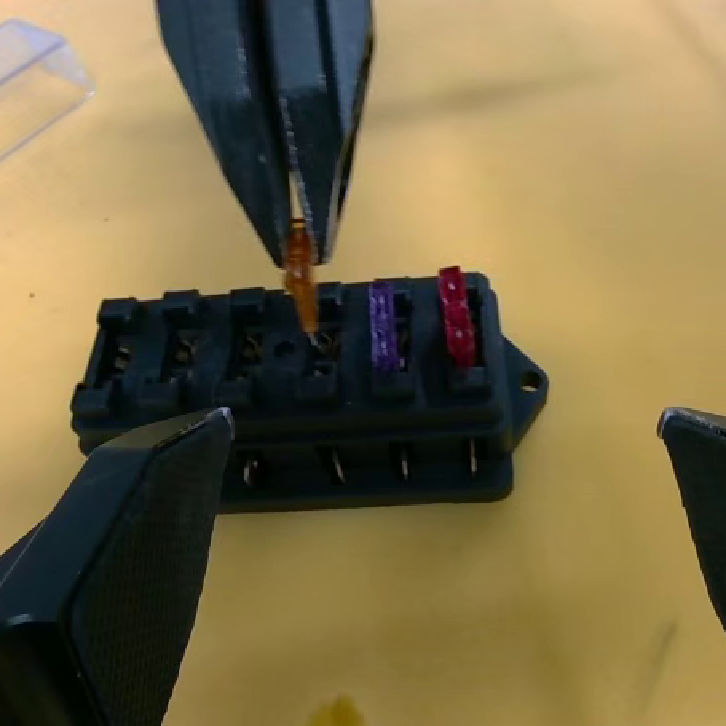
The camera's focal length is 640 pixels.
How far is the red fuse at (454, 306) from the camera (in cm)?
13.2
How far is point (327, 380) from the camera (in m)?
0.124
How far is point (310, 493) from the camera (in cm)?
13.6
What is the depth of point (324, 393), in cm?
12.3
